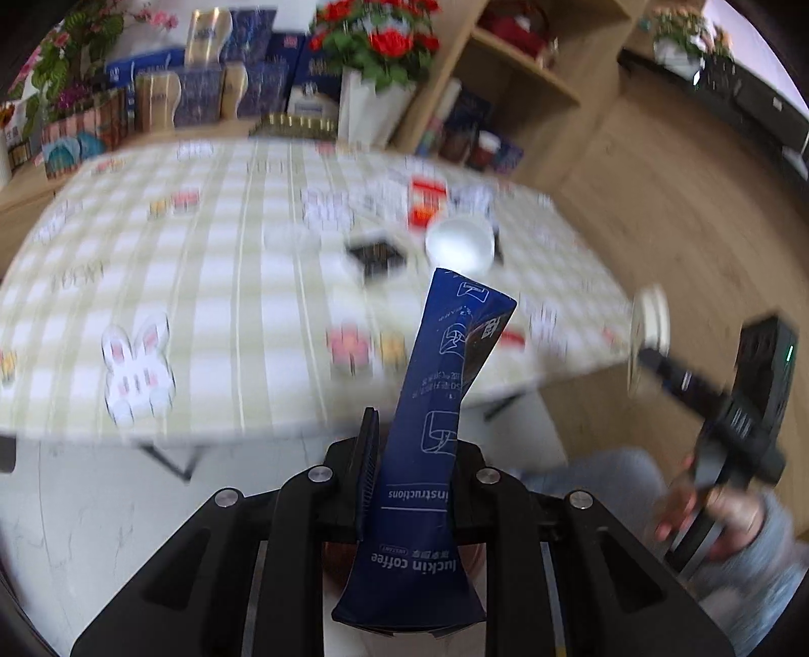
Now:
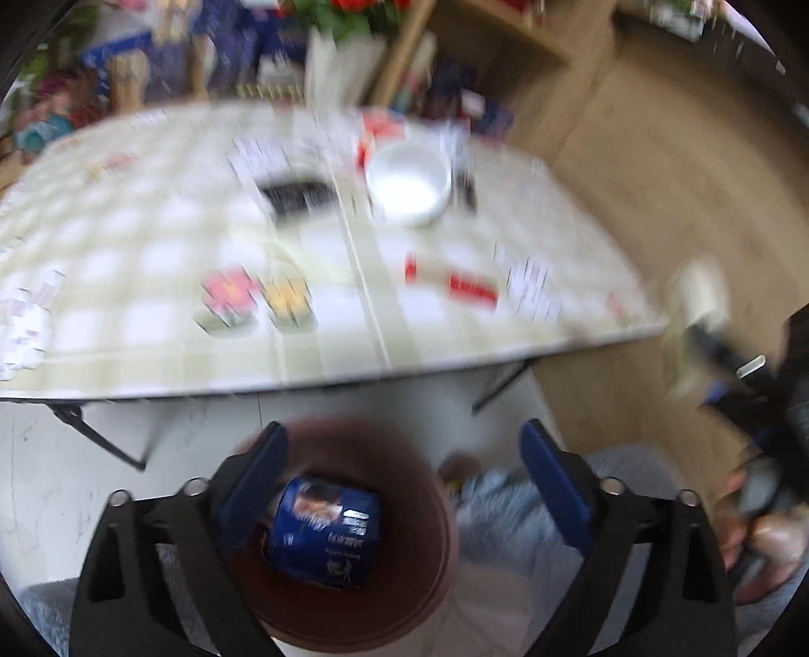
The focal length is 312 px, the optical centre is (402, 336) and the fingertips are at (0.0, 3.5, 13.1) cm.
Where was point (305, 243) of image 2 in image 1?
[390, 301]
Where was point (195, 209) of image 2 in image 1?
[288, 264]
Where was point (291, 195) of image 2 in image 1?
[377, 260]
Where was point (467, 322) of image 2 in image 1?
[506, 361]
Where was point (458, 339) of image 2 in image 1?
[501, 374]
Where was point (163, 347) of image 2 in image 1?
[305, 392]
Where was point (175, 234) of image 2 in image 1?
[277, 288]
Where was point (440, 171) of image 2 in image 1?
[485, 240]
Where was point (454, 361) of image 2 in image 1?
[500, 391]
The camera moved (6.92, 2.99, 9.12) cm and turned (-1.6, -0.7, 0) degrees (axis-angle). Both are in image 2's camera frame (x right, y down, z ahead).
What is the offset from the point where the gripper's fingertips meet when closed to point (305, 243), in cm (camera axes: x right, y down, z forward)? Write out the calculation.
Match in image 1: (390, 301)
Lens distortion: too large to triangulate
Depth by eye ≈ 23.2 cm
Right of the camera ≈ -7.7 cm
Down from the camera ≈ -7.3 cm
Offset = (right, down, depth) - fingertips = (-7.7, -7.3, 23.2) - (0.0, 3.5, 13.1) = (-7.7, -10.8, 10.1) cm
Is that point where the fingertips would close? no
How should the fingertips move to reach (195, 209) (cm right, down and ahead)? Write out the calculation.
Match in image 1: (288, 264)
Lens distortion: too large to triangulate
Depth by eye ≈ 21.5 cm
Right of the camera ≈ -18.3 cm
Down from the camera ≈ -11.2 cm
Offset = (right, down, depth) - fingertips = (-18.3, -11.2, 21.5) - (0.0, 3.5, 13.1) = (-18.3, -14.7, 8.4) cm
Is that point where the fingertips would close? no
